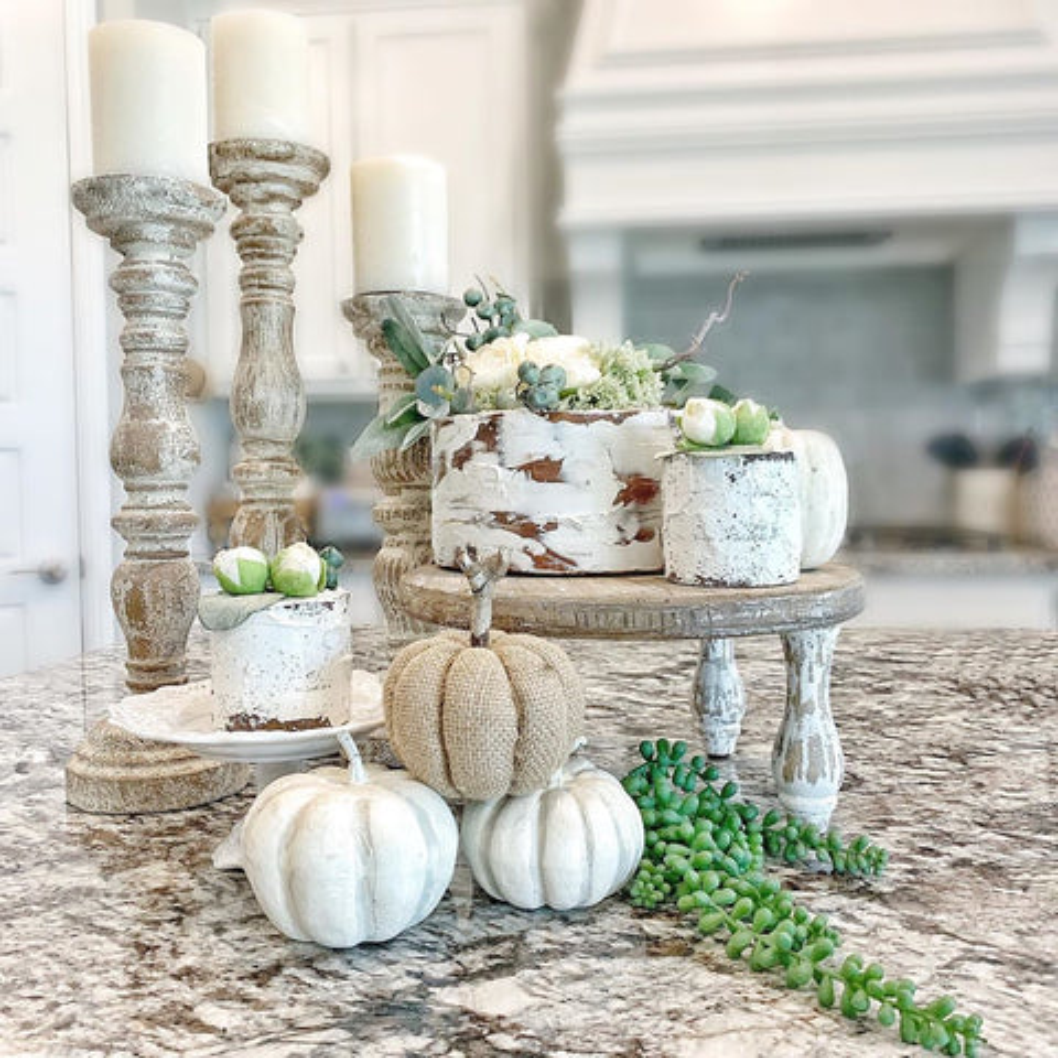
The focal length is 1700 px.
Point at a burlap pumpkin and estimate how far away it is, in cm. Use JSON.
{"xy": [483, 708], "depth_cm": 95.1}
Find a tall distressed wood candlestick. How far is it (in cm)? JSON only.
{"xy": [150, 486], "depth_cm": 118.6}
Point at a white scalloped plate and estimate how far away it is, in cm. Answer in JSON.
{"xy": [241, 746], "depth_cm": 102.4}
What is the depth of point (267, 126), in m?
1.24
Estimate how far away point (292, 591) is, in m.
1.07
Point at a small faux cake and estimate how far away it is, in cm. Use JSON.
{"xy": [552, 490], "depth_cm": 113.1}
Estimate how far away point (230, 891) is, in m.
1.01
